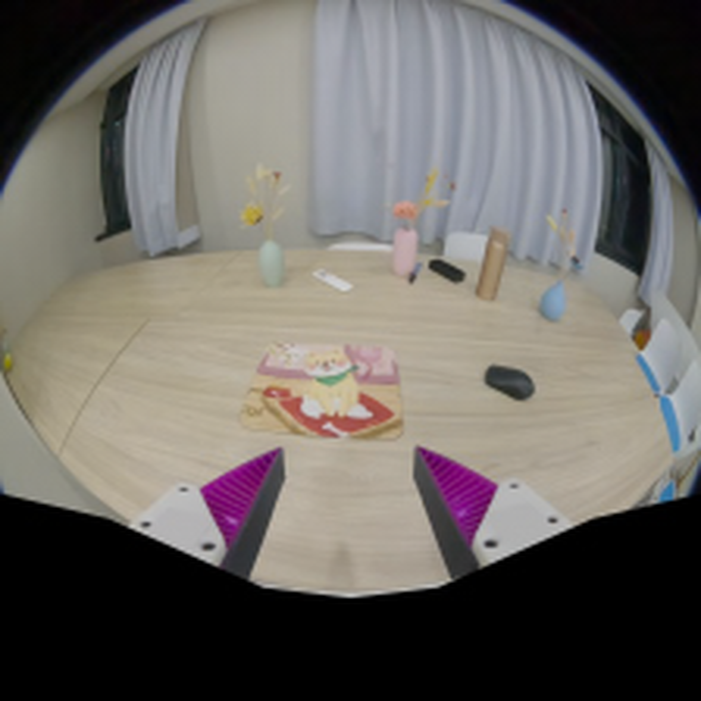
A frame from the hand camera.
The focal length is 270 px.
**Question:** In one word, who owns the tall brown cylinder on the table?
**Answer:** Unknown

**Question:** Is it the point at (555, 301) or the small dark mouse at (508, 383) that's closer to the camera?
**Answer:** Looks like the small dark mouse.

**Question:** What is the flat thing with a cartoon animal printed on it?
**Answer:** A mouse pad

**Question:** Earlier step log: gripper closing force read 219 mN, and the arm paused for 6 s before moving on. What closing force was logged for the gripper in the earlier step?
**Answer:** The logged closing force was 219 mN.

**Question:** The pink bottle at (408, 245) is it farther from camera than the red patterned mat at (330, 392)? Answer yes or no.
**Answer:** Yes

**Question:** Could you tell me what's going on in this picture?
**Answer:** A gripper with two purple-lined fingers is held over a light wooden table with a cartoon mat, a computer mouse, vases of flowers and a few other items, with pale curtains behind.

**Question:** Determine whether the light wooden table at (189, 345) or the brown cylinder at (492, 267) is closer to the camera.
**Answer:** The light wooden table is closest.

